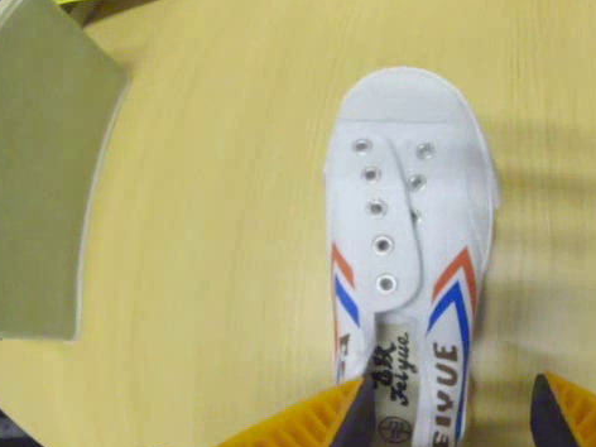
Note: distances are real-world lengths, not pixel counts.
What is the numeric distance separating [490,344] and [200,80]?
12.08 inches

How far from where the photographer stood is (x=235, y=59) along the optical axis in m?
0.31

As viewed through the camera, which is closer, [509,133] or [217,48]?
[509,133]

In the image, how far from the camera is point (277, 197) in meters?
0.25

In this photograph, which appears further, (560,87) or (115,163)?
(115,163)

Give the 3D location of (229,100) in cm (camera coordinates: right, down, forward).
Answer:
(-5.9, -10.3, 29.6)

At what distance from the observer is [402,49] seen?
25.7 cm

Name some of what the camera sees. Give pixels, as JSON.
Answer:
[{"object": "shoe", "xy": [409, 260]}]

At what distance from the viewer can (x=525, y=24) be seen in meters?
0.23

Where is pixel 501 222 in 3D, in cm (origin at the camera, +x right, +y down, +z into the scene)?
(10.6, 0.0, 19.5)

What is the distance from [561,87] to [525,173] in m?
0.08

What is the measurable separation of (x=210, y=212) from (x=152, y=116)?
0.424 ft

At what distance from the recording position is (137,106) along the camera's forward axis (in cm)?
33.2

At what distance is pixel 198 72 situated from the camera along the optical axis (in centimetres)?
32.2

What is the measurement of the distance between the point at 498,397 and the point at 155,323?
0.677ft

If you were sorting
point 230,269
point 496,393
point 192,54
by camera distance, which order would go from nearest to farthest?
point 496,393 → point 230,269 → point 192,54

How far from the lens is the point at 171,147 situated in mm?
297

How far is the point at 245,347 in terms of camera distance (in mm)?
220
